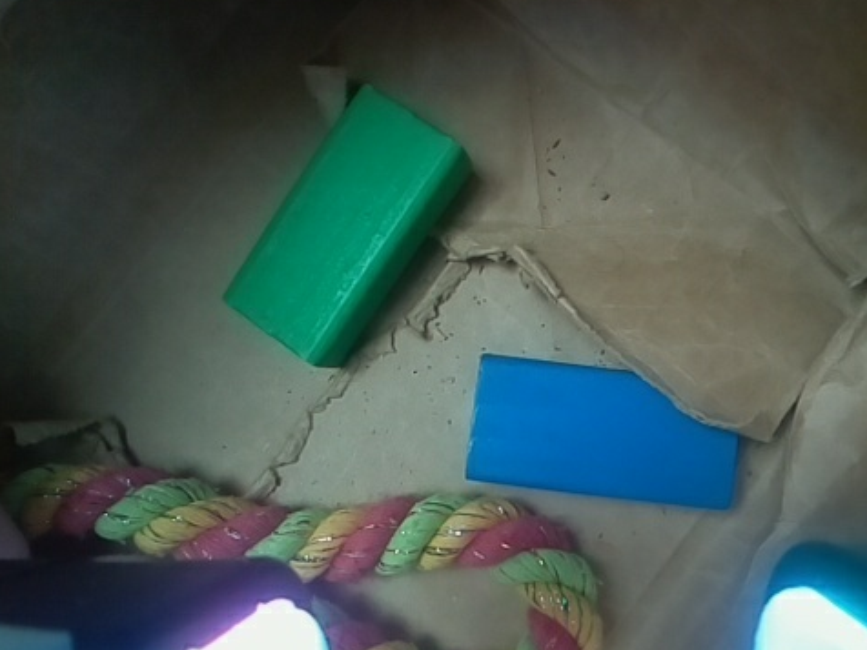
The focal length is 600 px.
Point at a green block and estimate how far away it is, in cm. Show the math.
Pixel: (385, 175)
Edge pixels: (277, 337), (421, 120)
Size in the image = sqrt((421 - 277)^2 + (337 - 120)^2) = 260 px
True size ≈ 5.9 cm
Depth = focal length * true size / size in the image = 600 * 5.9 / 260 = 13.6 cm
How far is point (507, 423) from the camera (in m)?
0.142
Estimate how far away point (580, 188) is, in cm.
15.3
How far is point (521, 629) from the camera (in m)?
0.140
